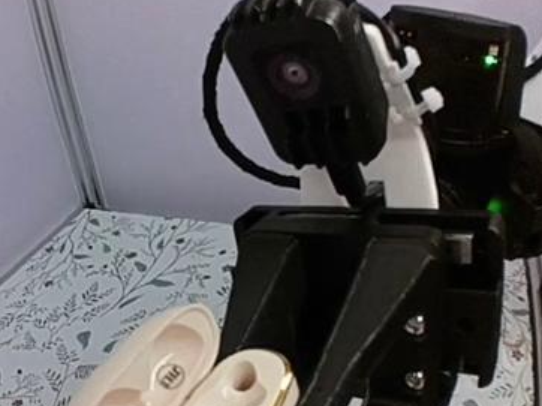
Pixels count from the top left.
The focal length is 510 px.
how far between the point at (467, 89) and the point at (514, 376)
Answer in centimetres. Leave out the unit.
38.6
Could you tell me how far apart the point at (96, 336) and the point at (126, 379) really are? Answer in centimetres. Leave out the unit.
51.0
how far the point at (223, 35) from the point at (405, 243)
Answer in centimetres. Leave out the unit.
8.1
Which is further into the scene, the point at (96, 336) or the point at (514, 376)?
point at (96, 336)
Which one is farther, camera-wise: the point at (126, 379) or the point at (27, 162)?
point at (27, 162)
please estimate depth for the point at (467, 89)
Answer in centimetres. Leave out the unit.
20.5
what is distance of the point at (223, 35) to the camera
Answer in centimetres. Leave out the unit.
14.7
